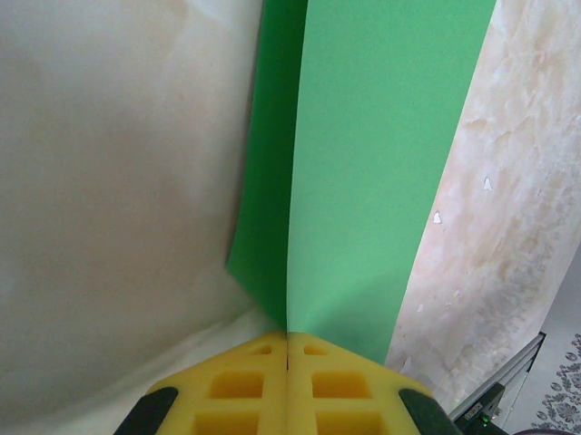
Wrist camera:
What is the lateral distance, with direction, from the gripper tips to the green paper at x=388, y=68? A rough figure will do. Reply in plain English. Answer: The left-right offset of the green paper at x=388, y=68 with respect to the end effector is 31 millimetres right.
Quick one: depth of the green paper at x=388, y=68? A rough figure will do. Reply in plain English. Answer: Relative to the camera, the green paper at x=388, y=68 sits at a depth of 109 millimetres.
